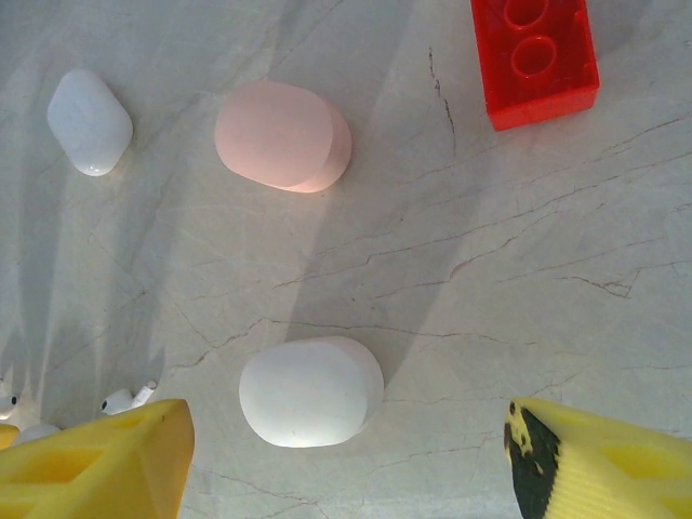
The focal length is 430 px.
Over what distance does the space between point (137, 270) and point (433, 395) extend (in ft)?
0.576

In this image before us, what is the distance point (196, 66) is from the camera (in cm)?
22.3

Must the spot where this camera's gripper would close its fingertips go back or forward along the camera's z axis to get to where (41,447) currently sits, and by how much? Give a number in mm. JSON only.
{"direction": "back", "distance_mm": 23}

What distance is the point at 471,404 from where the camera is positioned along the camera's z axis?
160 millimetres

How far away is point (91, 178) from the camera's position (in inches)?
10.23

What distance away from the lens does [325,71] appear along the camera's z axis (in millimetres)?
189

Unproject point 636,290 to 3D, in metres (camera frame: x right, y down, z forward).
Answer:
(0.097, 0.010, 0.138)

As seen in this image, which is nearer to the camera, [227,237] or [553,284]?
[553,284]

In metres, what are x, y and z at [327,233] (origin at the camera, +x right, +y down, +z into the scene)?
(-0.006, -0.012, 0.188)

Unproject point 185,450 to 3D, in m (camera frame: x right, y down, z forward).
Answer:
(-0.033, 0.040, 0.090)

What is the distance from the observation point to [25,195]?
0.955 feet

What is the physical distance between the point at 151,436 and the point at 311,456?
5.11 inches

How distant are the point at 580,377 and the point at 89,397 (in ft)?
0.877

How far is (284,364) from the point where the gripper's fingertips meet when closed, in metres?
0.079

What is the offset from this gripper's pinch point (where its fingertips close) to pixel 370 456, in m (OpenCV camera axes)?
(0.011, 0.047, 0.085)

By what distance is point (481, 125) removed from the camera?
0.523 ft

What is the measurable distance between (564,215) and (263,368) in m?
0.127

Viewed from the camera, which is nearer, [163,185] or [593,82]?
[593,82]

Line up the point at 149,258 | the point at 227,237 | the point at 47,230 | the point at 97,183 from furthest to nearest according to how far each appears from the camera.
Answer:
the point at 47,230 > the point at 97,183 > the point at 149,258 > the point at 227,237

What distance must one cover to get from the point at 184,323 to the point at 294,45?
150mm

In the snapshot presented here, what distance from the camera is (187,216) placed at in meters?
0.224

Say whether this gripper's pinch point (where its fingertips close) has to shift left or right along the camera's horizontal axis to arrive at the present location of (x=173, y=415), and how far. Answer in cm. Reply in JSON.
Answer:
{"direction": "left", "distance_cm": 3.5}

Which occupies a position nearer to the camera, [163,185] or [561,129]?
[561,129]

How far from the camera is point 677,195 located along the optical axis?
133 mm

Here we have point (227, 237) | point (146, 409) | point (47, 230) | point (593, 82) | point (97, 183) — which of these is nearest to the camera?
point (146, 409)

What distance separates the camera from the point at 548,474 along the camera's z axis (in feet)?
0.245

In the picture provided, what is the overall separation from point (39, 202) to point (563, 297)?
0.317 metres
